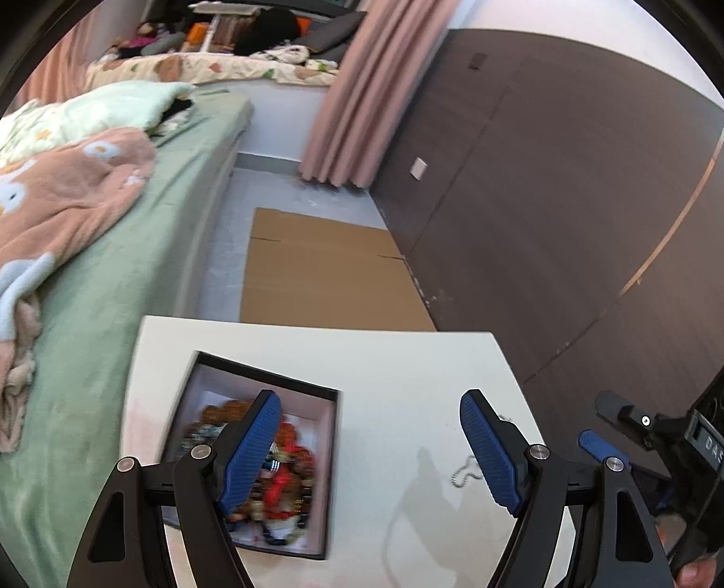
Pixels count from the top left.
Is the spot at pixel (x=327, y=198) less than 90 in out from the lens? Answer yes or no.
yes

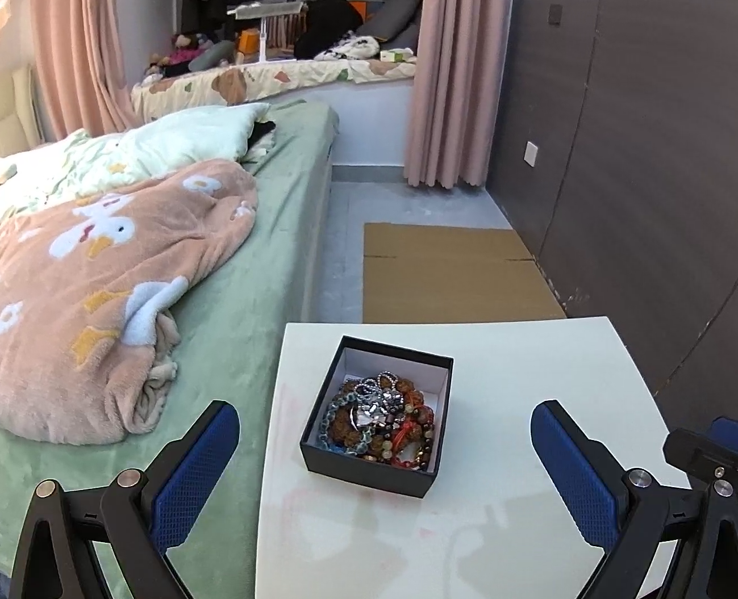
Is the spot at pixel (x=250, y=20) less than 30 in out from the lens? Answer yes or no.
no

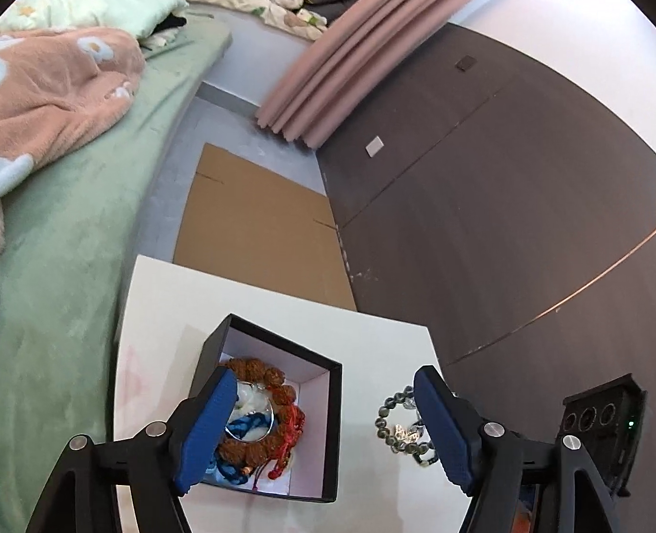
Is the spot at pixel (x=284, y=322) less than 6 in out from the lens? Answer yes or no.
no

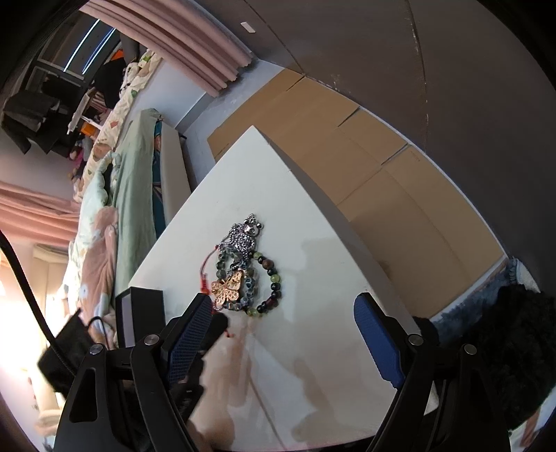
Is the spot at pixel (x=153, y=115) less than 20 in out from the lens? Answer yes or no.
no

